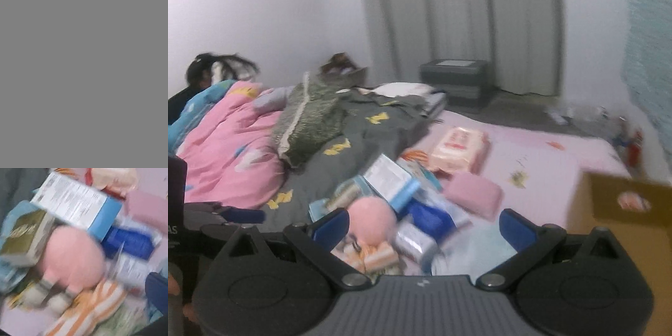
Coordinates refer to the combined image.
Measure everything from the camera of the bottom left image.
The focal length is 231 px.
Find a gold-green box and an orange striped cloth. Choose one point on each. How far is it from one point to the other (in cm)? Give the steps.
Gold-green box: at (26, 239), depth ≈ 26.8 cm
Orange striped cloth: at (91, 307), depth ≈ 26.0 cm
Difference in the image plane ≈ 11.1 cm
Depth difference = 26.8 − 26.0 = 0.8 cm
Total distance = √(difference in the image plane² + depth difference²) = √(11.1² + 0.8²) = 11.1 cm
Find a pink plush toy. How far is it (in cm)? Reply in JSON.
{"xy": [72, 260], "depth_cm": 27.7}
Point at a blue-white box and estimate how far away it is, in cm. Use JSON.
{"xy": [78, 205], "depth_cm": 34.4}
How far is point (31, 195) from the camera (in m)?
0.429
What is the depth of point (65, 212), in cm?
34.0
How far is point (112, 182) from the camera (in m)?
0.472
